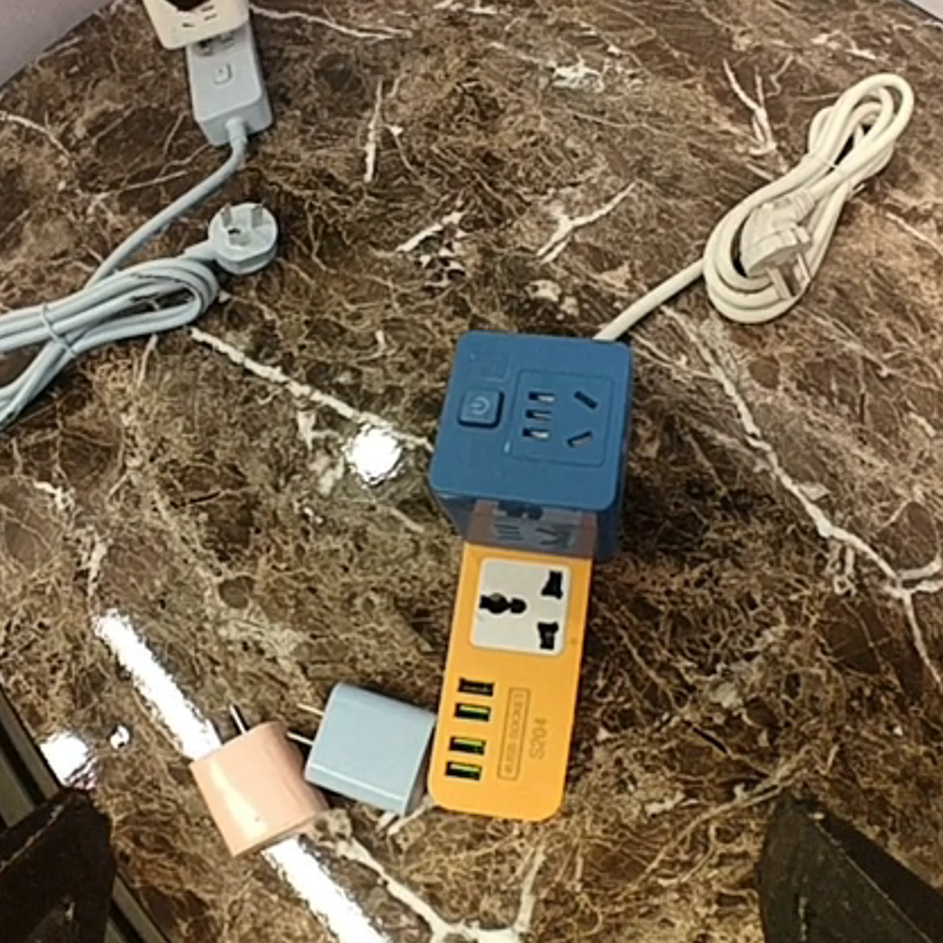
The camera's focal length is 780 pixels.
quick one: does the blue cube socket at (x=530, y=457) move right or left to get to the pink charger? Left.
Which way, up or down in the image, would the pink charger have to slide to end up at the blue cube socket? Up.
